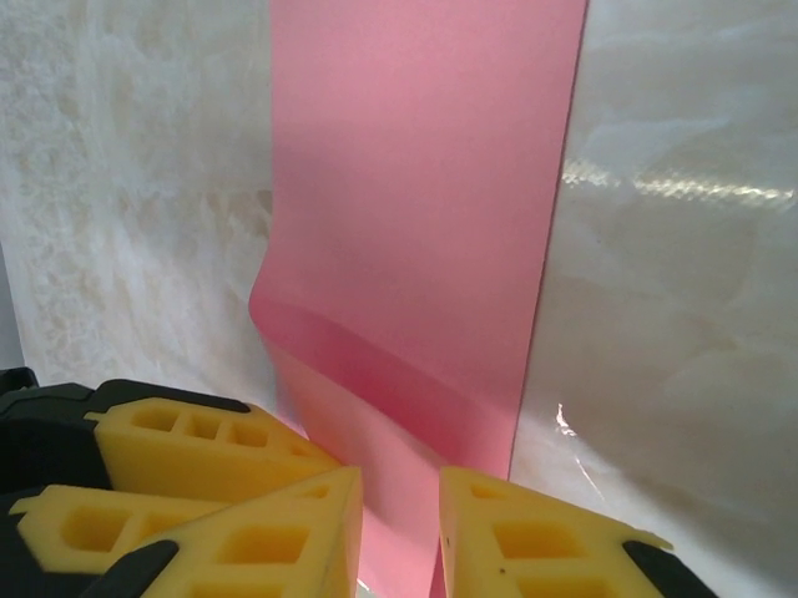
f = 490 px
Distance the end effector must still advance to come level with the pink paper near (422,109)?
About 4.9 cm.

If I want the fingers aimed exactly at the pink paper near (422,109), how do I shift them without going forward?
0.5 cm to the right, then 6.4 cm up.

